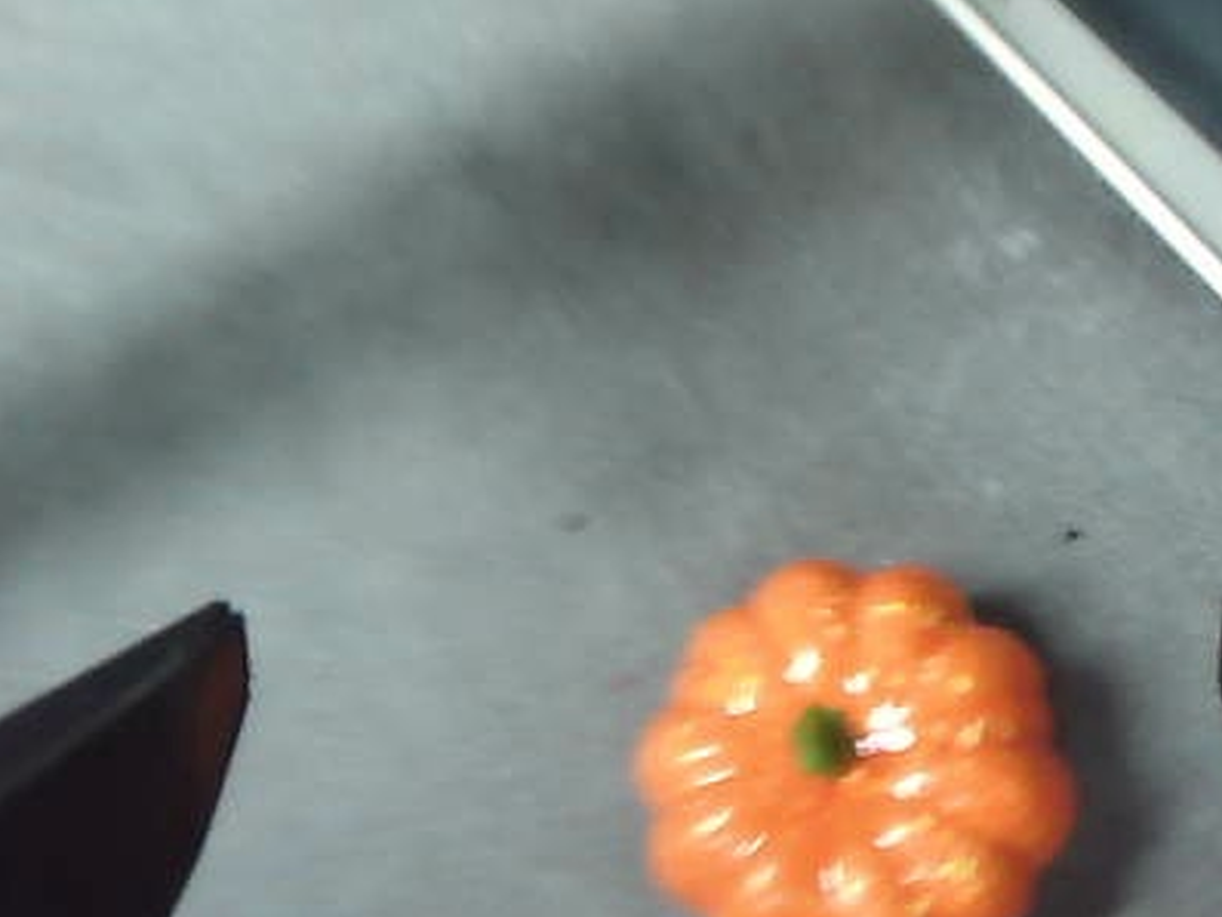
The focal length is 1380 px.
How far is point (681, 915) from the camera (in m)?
0.302
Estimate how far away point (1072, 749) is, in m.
0.301
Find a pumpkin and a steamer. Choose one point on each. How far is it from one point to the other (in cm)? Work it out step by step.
Pumpkin: at (854, 816), depth: about 25.4 cm
Steamer: at (1201, 223), depth: about 31.2 cm
Difference in the image plane: about 14.0 cm
Depth difference = 31.2 - 25.4 = 5.8 cm
Total distance = sqrt(difference in the image plane^2 + depth difference^2) = sqrt(14.0^2 + 5.8^2) = 15.2 cm
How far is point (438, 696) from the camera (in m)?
0.336
